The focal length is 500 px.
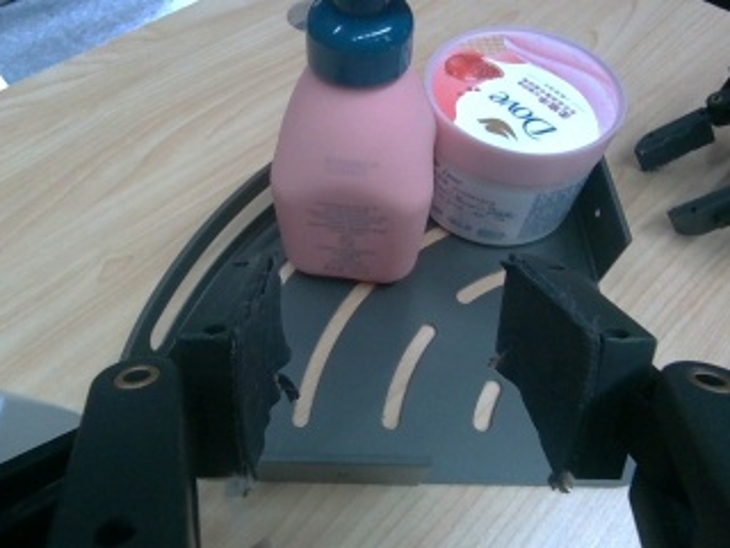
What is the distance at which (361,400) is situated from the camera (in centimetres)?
22.8

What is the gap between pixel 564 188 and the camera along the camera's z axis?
0.790ft

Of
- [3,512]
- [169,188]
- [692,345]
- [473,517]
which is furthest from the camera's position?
[169,188]

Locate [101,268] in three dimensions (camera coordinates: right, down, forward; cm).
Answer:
(-14.3, -0.3, 26.3)

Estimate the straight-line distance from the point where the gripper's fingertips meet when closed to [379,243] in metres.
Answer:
0.110

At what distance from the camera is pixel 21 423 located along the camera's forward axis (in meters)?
0.098

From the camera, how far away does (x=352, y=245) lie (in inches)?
8.90

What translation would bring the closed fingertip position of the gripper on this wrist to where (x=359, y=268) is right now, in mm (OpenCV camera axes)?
(-8, -10, 128)

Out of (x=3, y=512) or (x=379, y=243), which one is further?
(x=379, y=243)

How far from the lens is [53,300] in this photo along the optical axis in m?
0.252

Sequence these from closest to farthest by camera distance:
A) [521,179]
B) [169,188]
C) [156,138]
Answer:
[521,179] → [169,188] → [156,138]

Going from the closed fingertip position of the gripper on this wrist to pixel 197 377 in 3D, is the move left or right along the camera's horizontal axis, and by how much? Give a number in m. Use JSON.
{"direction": "left", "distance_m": 0.031}

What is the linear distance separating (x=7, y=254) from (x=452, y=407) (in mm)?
251

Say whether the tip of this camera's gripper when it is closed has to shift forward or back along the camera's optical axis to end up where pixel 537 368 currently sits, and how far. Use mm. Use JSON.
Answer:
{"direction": "back", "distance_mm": 20}

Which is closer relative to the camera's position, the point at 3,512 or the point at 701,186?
the point at 3,512

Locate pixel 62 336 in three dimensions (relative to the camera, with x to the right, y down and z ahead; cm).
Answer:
(-15.1, 3.1, 24.0)

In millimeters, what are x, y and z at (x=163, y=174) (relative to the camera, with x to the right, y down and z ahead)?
(-125, -61, 300)

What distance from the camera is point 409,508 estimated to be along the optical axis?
206 millimetres

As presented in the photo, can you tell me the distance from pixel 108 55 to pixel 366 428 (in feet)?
1.094

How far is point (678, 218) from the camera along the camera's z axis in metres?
0.270

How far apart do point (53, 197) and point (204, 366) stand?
275mm

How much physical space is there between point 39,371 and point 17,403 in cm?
16.1

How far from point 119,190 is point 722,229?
354mm

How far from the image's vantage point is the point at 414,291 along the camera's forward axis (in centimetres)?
26.0

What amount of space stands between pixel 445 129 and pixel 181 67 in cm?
23.0

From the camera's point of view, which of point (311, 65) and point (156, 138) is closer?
point (311, 65)

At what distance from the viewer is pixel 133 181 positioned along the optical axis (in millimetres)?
297
